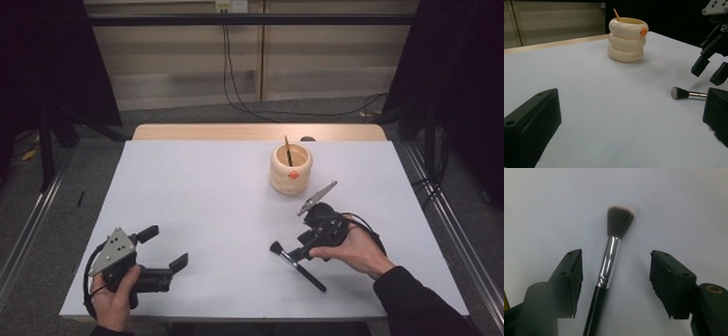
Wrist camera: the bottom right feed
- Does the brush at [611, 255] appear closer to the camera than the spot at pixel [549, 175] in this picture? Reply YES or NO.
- YES
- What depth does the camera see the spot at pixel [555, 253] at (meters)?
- Roughly 0.163 meters.
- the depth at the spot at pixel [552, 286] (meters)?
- It's roughly 0.066 meters from the lens.
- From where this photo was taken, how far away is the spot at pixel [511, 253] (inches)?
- It's about 6.7 inches away.
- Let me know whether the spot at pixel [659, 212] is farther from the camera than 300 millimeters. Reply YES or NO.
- NO
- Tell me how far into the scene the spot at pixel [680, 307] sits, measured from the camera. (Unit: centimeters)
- Maybe 7.5 centimeters.
